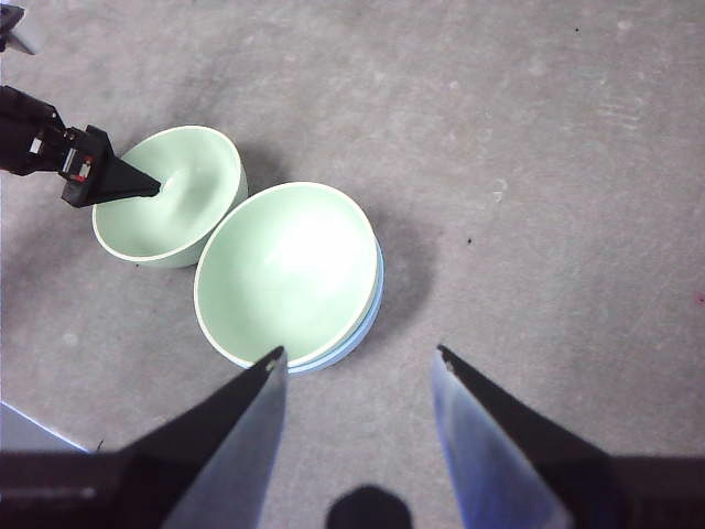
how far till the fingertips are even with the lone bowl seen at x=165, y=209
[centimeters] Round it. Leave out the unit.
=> 33
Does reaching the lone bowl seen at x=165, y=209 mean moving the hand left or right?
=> left
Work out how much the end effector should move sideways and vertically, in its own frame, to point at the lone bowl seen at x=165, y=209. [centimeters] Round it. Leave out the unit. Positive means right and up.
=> (-18, -5)
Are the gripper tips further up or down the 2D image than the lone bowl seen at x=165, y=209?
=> down
